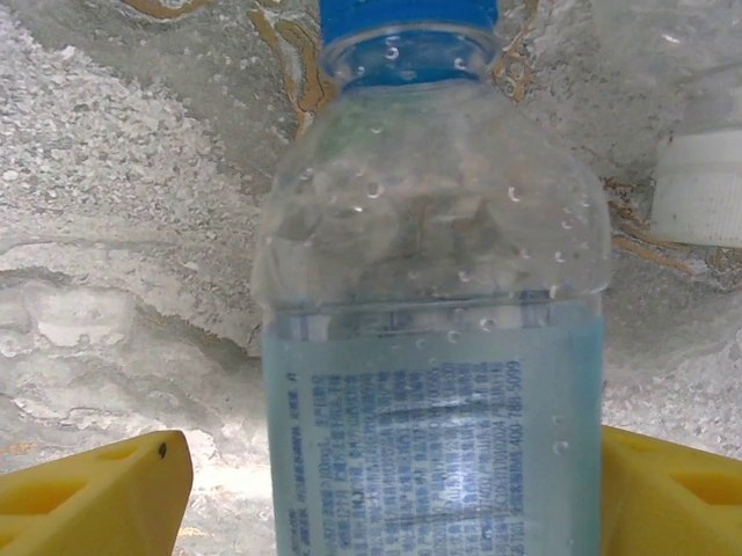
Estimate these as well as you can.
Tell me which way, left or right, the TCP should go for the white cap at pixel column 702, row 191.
right
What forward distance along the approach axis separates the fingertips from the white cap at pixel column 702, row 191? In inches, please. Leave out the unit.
0.4
